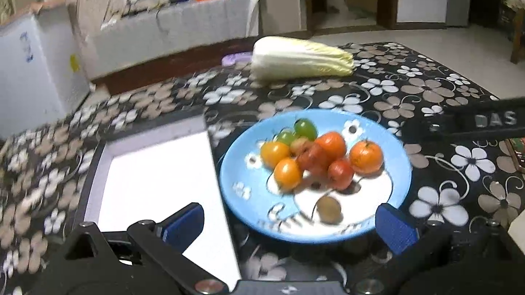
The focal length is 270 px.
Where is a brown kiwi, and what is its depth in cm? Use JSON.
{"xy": [328, 210], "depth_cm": 24.5}
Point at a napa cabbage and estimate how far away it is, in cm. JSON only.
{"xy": [302, 56], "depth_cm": 49.1}
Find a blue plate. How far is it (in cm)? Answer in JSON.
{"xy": [236, 184], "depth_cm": 28.4}
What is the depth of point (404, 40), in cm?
223.6
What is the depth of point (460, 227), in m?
0.23
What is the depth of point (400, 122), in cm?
39.0
